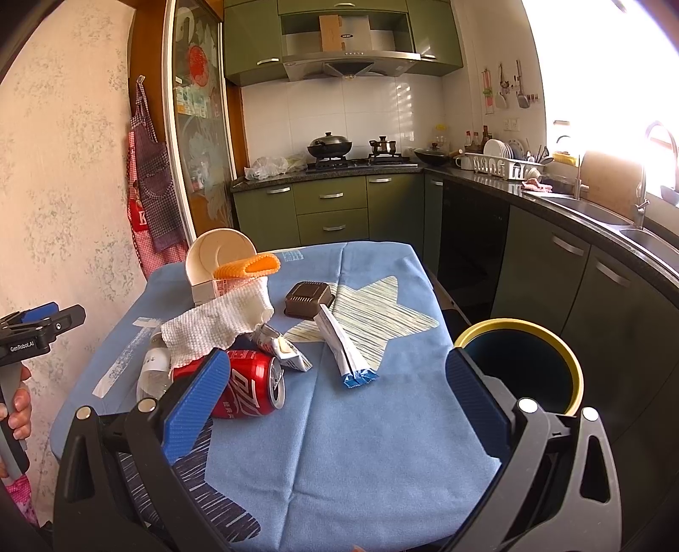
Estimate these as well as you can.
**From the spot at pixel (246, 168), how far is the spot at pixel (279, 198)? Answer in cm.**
44.0 cm

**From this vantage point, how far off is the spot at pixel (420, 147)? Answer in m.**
1.933 m

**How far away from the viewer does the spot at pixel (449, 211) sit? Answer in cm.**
131.1 cm

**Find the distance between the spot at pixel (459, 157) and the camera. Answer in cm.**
143.1 cm

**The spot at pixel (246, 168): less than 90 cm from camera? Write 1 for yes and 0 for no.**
0

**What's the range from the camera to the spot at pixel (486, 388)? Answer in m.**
0.073 m

